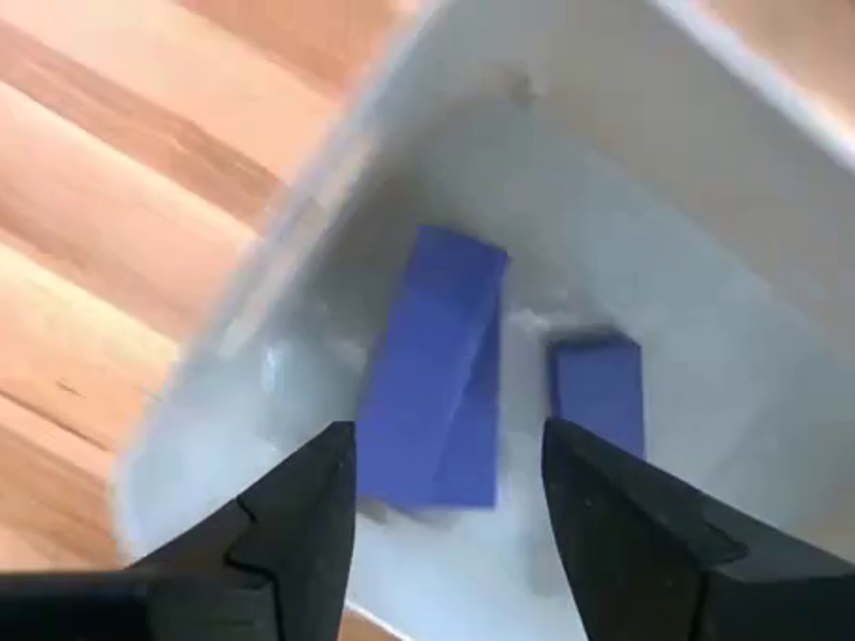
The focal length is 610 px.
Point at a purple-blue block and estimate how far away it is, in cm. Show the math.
Location: (594, 359)
Edges: (553, 398), (641, 395)
Span in the image = √((641 - 553)² + (398 - 395)²) = 88 px
Real span ≈ 2.6 cm
Distance from the camera = focal length · real span / span in the image = 610 · 2.6 / 88 = 18.0 cm
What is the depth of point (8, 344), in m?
0.195
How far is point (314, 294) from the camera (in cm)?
19.2
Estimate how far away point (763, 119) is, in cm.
10.7
